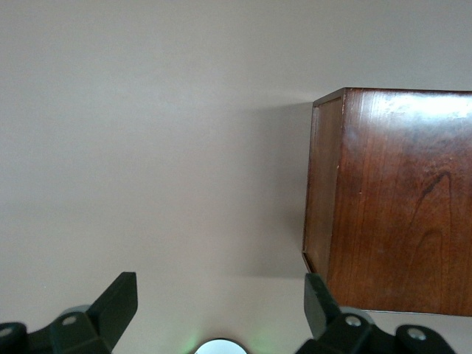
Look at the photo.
In 3D, how far are the fingertips from the wooden box located at (398, 198)? Round it. Tell me briefly.
Answer:
About 36cm.
